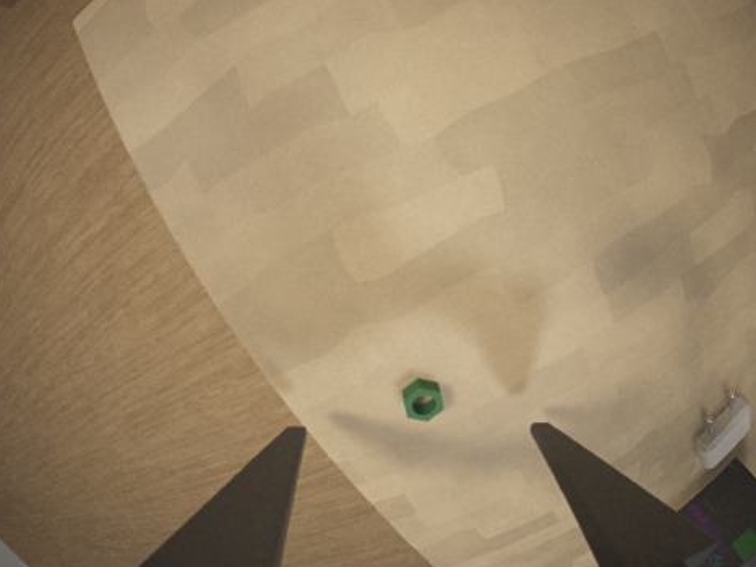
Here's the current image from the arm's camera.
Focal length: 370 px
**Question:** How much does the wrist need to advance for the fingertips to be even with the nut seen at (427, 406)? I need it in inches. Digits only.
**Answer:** 0.5

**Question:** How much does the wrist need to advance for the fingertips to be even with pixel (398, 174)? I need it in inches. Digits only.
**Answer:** 0.5

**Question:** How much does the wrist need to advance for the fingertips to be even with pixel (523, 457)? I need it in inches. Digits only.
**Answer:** 0.6

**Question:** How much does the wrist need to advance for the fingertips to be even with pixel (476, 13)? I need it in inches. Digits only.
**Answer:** 0.4

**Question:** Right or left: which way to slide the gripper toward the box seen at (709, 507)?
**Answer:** right

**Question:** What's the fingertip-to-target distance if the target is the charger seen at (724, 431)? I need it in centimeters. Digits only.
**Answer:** 17.9

